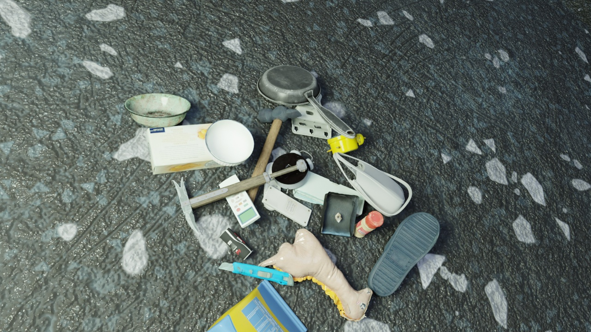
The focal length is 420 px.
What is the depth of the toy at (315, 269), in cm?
102.4
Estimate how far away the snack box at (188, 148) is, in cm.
105.6
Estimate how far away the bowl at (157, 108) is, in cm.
104.5
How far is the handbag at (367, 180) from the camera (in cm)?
114.0
